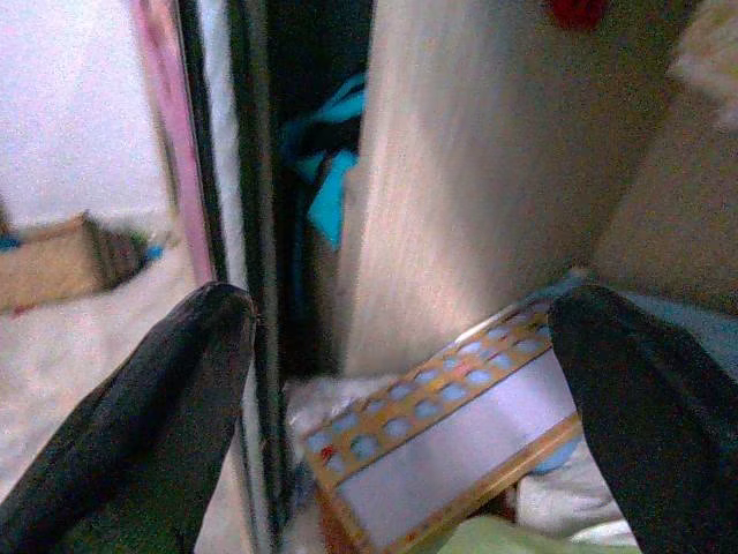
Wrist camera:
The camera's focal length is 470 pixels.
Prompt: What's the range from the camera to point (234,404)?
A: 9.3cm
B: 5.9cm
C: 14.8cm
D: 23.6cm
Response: A

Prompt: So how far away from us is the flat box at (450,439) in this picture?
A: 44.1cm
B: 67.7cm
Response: A

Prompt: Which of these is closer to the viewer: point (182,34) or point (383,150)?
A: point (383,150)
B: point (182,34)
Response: B

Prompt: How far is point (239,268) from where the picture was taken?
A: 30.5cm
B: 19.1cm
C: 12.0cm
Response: A

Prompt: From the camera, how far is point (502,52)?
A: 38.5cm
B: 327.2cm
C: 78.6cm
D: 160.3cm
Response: A

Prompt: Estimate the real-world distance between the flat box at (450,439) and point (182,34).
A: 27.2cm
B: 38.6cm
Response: B

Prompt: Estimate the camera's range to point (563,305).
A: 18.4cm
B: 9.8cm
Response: B

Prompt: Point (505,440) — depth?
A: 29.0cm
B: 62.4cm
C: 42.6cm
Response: C

